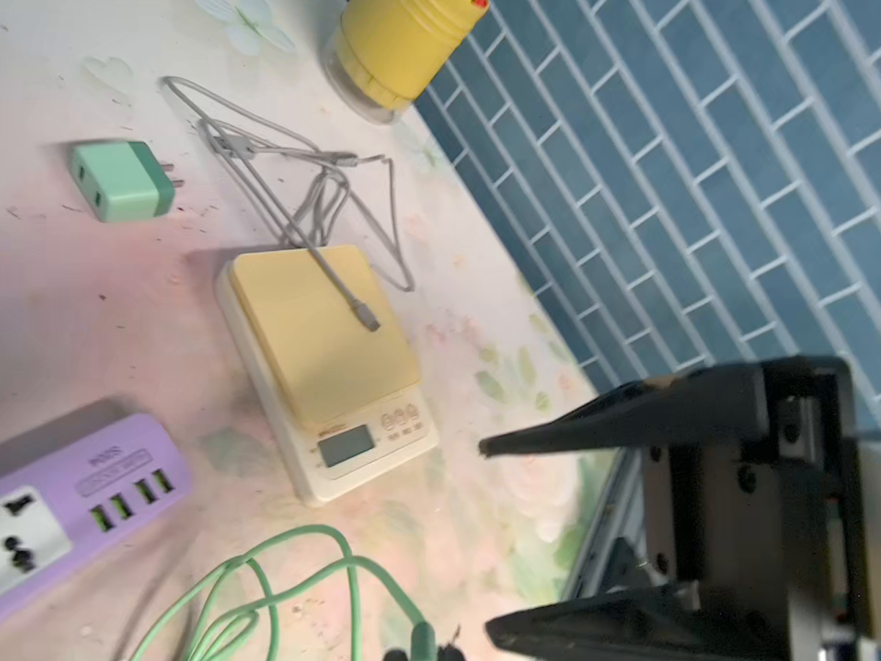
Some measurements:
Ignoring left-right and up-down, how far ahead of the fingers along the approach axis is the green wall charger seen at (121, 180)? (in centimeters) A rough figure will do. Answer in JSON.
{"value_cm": 26}

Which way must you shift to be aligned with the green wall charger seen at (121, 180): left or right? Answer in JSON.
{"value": "left"}

